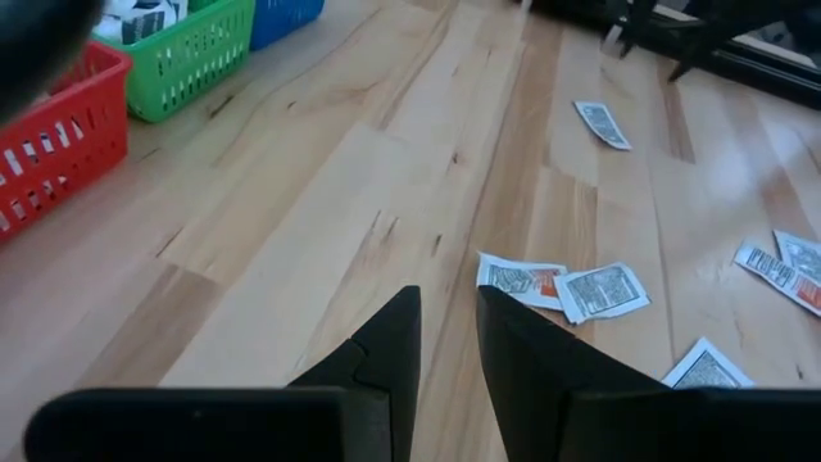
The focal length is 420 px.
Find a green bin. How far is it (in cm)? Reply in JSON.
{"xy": [193, 53], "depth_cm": 23.6}
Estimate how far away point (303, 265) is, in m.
0.206
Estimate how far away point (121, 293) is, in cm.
17.8
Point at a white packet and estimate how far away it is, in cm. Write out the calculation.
Position in the image: (522, 277)
Opposite edges: (478, 275), (554, 286)
Apparent size = sqrt((554 - 478)**2 + (286 - 275)**2) = 77 px
Actual size ~ 4.3 cm
Distance from the camera = focal length * actual size / apparent size = 420 * 4.3 / 77 = 23.5 cm
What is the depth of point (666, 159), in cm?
33.9
